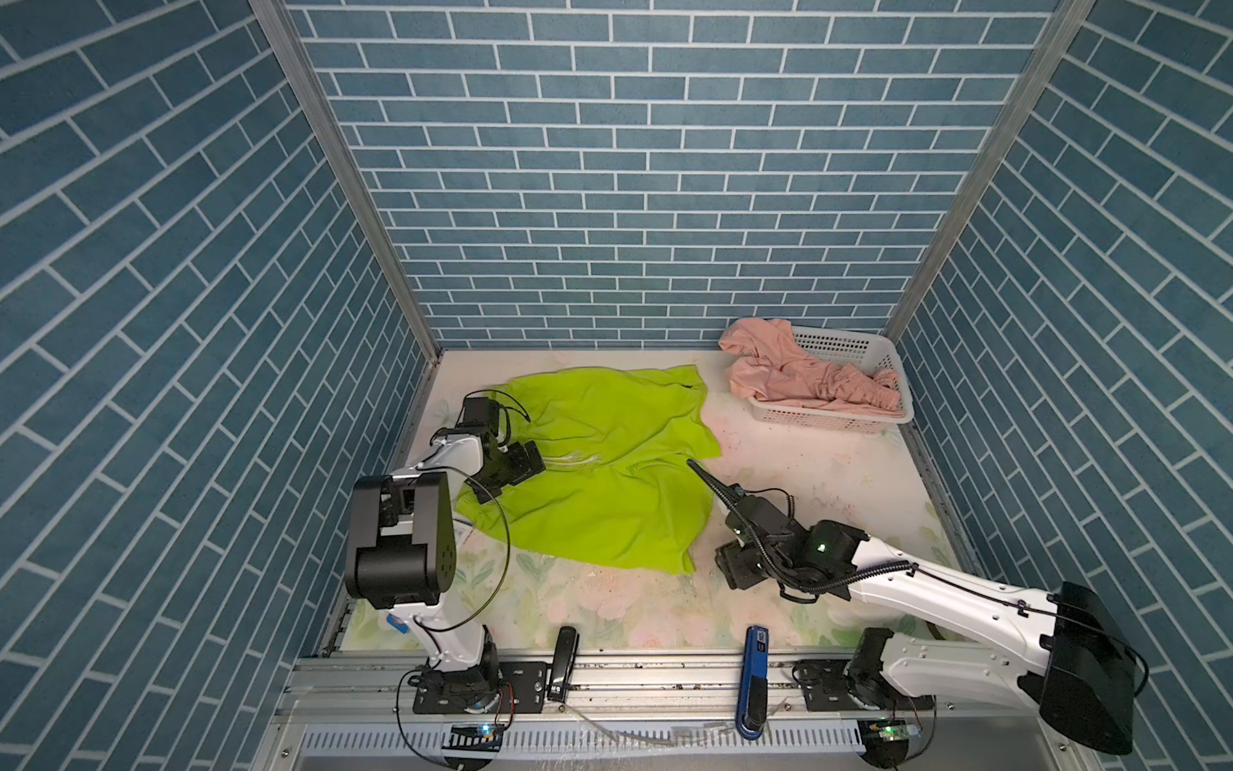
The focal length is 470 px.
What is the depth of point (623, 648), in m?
0.801
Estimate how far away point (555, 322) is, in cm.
123.5
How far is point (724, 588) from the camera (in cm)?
85.9
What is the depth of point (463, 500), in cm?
92.4
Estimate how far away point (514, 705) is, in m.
0.732
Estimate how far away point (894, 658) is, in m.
0.627
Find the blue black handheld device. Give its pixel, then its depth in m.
(751, 716), 0.686 m
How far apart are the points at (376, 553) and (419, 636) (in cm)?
15.3
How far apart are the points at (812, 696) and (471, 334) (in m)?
1.085
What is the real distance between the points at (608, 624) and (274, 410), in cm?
64.0
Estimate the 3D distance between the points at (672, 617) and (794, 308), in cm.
78.0
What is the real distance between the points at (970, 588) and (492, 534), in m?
0.764
